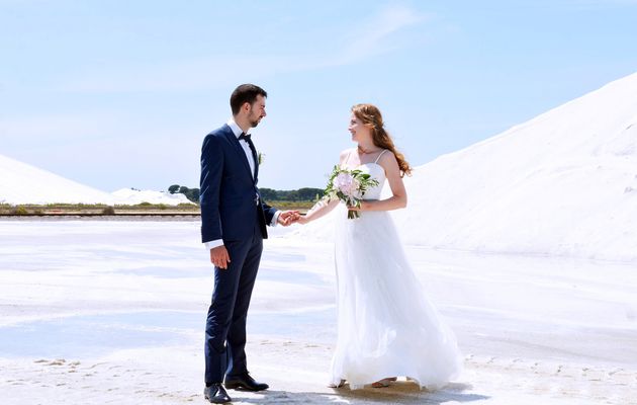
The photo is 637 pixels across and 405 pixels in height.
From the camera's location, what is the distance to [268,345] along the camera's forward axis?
7863 millimetres

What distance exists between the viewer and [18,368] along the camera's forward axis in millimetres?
6691

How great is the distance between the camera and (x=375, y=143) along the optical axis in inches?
246

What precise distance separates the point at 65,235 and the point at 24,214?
80.6 feet

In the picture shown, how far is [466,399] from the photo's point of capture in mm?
5730

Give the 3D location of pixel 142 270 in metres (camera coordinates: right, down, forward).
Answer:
(-3.41, 1.32, 15.70)

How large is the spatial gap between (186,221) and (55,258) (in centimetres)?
2594

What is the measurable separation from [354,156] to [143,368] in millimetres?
2475

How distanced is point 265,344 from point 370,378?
2.24 metres

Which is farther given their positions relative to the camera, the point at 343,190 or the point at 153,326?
the point at 153,326

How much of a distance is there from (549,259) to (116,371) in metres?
14.3

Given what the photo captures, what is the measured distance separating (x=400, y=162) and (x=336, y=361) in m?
1.59

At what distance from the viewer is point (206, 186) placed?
5633 mm

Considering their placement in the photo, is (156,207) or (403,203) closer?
(403,203)

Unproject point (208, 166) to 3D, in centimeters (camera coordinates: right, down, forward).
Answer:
(-76, -25, 566)

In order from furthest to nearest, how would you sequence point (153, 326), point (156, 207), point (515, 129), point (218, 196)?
point (156, 207)
point (515, 129)
point (153, 326)
point (218, 196)

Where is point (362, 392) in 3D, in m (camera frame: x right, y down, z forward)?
(0.32, 1.39, 5.97)

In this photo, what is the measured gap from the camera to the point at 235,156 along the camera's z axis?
576 cm

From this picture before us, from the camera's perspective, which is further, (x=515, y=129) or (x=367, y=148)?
(x=515, y=129)

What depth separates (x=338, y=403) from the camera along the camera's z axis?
5.55 m

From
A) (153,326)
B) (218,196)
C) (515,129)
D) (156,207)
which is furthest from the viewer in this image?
(156,207)

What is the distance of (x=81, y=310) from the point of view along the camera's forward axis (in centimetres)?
1033

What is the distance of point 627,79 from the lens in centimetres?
3300
